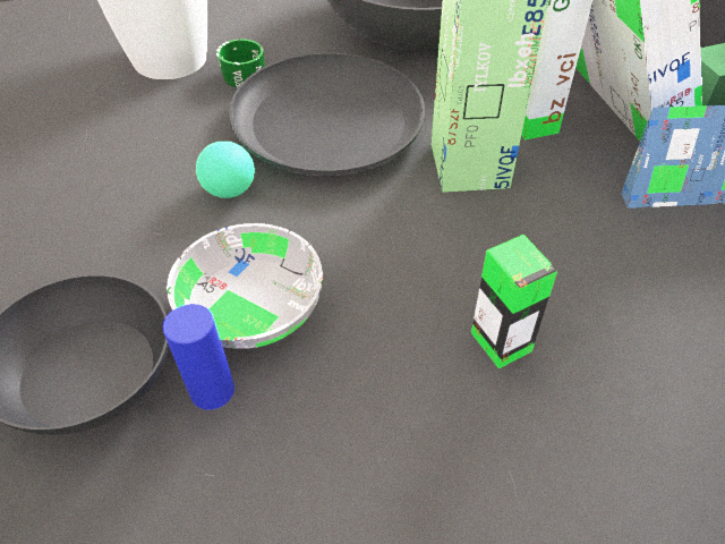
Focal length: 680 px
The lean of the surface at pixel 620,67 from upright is 25 degrees.
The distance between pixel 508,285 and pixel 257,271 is 173mm.
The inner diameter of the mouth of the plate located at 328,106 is 150mm.
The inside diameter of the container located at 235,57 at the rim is 34mm.
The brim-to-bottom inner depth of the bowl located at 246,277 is 22mm.
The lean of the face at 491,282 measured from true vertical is 0 degrees.
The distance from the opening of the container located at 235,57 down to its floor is 20mm.
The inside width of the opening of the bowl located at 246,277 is 87mm.
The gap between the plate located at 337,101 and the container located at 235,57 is 5mm.
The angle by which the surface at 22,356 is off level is 52 degrees.
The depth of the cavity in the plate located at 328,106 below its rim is 14mm.
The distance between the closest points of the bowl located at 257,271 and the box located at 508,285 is 94mm.
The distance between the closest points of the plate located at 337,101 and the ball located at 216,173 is 8mm.
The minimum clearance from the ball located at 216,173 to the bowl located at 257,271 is 46mm.
